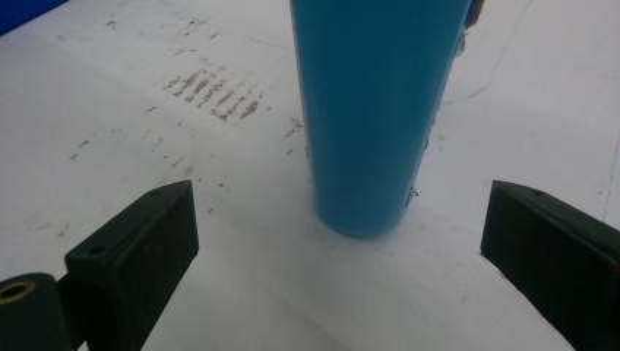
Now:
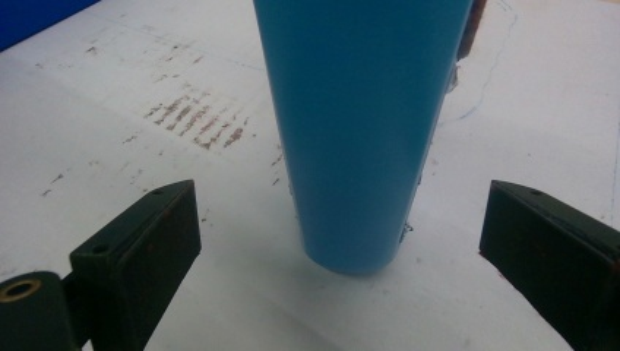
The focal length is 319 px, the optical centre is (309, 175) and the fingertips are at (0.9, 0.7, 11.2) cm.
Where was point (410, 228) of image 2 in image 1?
[415, 193]
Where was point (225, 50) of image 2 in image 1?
[241, 26]
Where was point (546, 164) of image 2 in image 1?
[549, 143]
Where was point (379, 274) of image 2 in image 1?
[385, 236]
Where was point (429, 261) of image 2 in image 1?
[432, 227]
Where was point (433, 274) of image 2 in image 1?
[435, 241]
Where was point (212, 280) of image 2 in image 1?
[225, 251]
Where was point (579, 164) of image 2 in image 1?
[582, 143]
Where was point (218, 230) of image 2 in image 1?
[234, 195]
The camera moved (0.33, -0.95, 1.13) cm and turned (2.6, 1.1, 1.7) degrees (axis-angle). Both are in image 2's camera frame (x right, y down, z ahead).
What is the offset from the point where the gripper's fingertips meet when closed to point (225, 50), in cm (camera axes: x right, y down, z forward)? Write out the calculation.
In image 1: (241, 26)
Lens distortion: small
With the camera's turn undone = (241, 26) rotated by (-2.6, -1.1, -1.7) degrees = (232, 45)
Parallax in x = 232 - 225 = 7 px, too small to triangulate
Depth by eye: about 29.5 cm
Right of the camera = (x - centre x) * depth / focal length = (225 - 309) * 29.5 / 319 = -7.8 cm
Down from the camera = (y - centre y) * depth / focal length = (50 - 175) * 29.5 / 319 = -11.6 cm
From the fingertips = (right, down, depth) - fingertips = (-7.8, -11.6, 29.5) - (0.9, 0.7, 11.2) = (-8.7, -12.3, 18.3) cm
Would the fingertips close on that exact spot? no
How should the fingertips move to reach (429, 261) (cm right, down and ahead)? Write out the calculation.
In image 1: (432, 227)
Lens distortion: small
With the camera's turn undone = (432, 227) rotated by (-2.6, -1.1, -1.7) degrees = (428, 238)
Parallax in y = 238 - 261 = -23 px
Pixels from centre = 238 - 175 = 63 px
Depth = (focal length * move down - pixels from centre * move ahead) / parallax = (319 * (-0.95) - 63 * 1.13) / (-23) = (-303.05 - 71.19) / (-23) = -374.24 / (-23) = 16.3 cm
Right of the camera = (x - centre x) * depth / focal length = (429 - 309) * 16.3 / 319 = 6.1 cm
Down from the camera = (y - centre y) * depth / focal length = (261 - 175) * 16.3 / 319 = 4.4 cm
From the fingertips = (right, down, depth) - fingertips = (6.1, 4.4, 16.3) - (0.9, 0.7, 11.2) = (5.2, 3.7, 5.1) cm
Would the fingertips close on that exact spot? no
